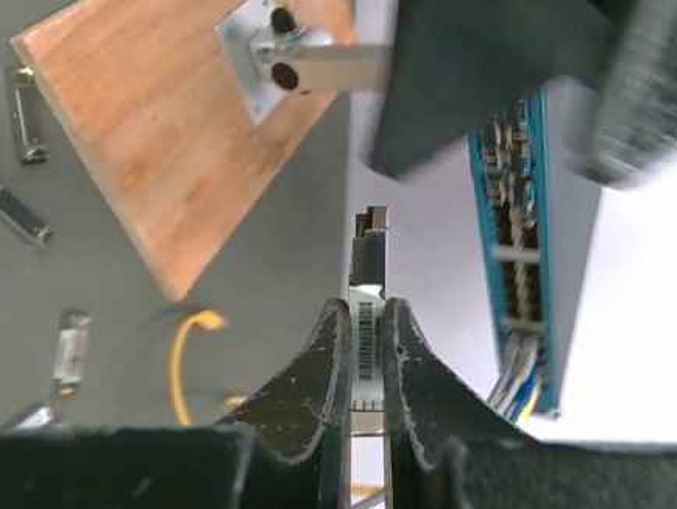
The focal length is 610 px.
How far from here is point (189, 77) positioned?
498 millimetres

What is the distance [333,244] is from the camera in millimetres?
751

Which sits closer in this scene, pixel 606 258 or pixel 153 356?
pixel 153 356

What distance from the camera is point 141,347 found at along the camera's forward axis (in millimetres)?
480

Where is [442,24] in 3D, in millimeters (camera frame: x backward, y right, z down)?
(-165, 29, -64)

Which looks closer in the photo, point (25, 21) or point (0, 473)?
point (0, 473)

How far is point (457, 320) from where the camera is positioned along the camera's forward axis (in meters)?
0.735

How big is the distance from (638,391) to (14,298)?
586mm

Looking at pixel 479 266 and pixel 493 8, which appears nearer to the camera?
pixel 493 8

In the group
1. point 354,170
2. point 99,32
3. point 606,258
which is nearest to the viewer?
point 99,32

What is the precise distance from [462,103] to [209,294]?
412mm

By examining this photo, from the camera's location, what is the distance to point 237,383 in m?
0.591

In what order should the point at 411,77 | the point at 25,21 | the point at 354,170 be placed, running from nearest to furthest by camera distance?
1. the point at 411,77
2. the point at 25,21
3. the point at 354,170

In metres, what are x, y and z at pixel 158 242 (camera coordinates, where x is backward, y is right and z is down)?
(-0.477, -0.136, -0.009)

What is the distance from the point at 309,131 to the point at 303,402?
2.050ft

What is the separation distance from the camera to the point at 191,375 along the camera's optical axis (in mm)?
532

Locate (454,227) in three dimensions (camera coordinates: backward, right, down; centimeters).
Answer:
(-73.4, 14.2, -3.3)

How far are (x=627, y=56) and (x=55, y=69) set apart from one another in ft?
1.247

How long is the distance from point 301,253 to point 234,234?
0.126 m

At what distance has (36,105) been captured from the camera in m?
0.388

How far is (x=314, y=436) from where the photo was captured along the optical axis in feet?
0.242

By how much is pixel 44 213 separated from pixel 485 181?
0.907 ft

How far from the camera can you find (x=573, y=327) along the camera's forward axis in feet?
1.603
